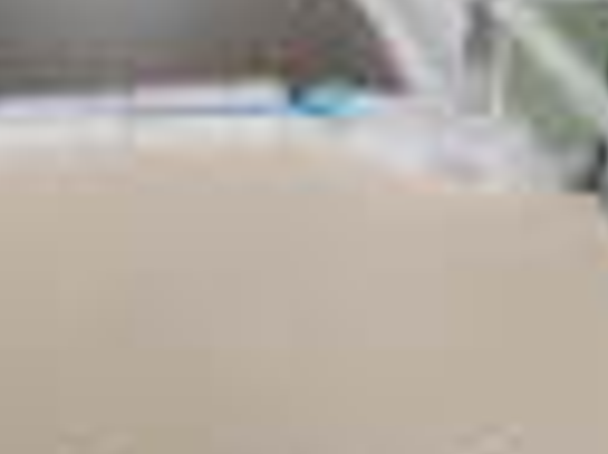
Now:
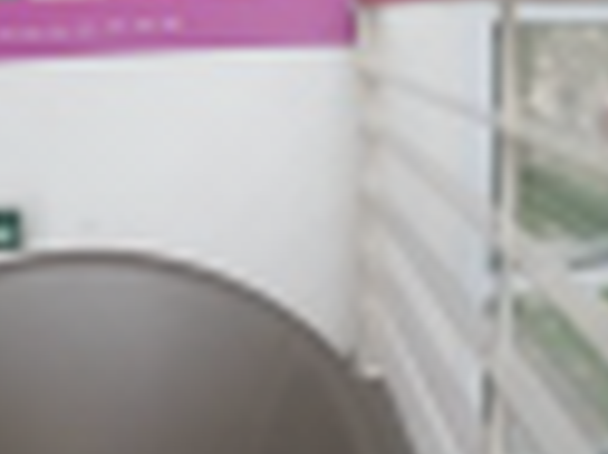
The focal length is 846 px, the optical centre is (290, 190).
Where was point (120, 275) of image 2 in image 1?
out of view
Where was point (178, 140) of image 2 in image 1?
out of view
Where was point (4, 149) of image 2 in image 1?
out of view
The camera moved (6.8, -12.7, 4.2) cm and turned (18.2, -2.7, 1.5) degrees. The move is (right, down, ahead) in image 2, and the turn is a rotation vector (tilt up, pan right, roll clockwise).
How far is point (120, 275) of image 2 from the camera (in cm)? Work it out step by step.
Match in image 1: out of view, so can't triangulate
Estimated depth ≈ 120.1 cm
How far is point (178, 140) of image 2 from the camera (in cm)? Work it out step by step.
Match in image 1: out of view, so can't triangulate
Estimated depth ≈ 235.7 cm
